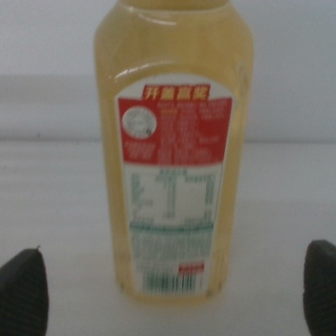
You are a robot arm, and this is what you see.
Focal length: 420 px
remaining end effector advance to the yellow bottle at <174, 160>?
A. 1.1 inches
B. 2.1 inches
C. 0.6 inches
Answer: B.
